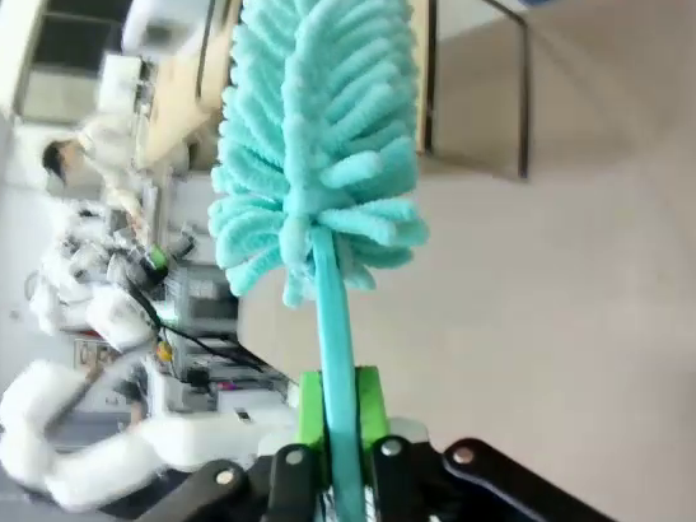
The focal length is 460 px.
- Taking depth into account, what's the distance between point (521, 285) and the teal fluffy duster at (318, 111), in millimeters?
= 392
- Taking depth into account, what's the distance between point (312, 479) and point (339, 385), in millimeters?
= 36
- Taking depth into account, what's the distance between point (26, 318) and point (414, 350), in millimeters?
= 6099
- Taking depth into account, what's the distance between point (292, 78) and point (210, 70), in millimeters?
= 205
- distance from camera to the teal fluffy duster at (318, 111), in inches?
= 6.2
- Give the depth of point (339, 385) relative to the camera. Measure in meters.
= 0.137
